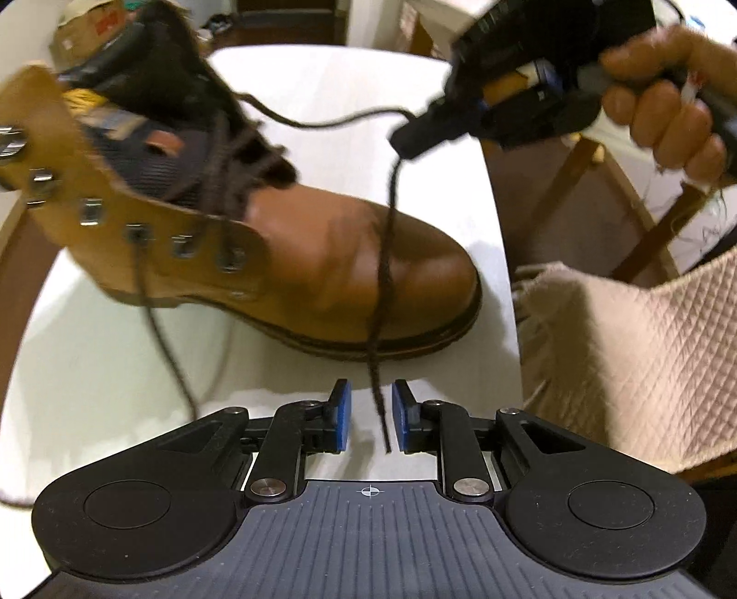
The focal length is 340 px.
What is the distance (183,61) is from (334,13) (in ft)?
10.983

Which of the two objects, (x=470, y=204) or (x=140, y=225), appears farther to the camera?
(x=470, y=204)

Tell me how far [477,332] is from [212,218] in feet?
0.599

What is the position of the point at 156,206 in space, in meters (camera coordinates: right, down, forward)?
(-0.079, -0.036, 0.108)

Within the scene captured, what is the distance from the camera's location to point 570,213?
4.483ft

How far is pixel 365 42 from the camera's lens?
1.590 m

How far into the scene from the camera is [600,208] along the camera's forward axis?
4.728ft

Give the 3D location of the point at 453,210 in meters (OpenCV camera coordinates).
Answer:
(0.076, -0.082, 0.292)

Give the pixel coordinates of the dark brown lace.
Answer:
[384, 257]

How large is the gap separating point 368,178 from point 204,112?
0.615ft

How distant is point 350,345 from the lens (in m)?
0.193

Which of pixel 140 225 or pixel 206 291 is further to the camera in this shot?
pixel 206 291

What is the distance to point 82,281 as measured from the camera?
0.721 feet

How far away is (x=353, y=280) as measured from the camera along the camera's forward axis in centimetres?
17.5

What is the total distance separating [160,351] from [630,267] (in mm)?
1547

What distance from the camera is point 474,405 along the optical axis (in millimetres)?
206

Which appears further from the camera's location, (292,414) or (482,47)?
(482,47)

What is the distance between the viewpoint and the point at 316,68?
39.5cm
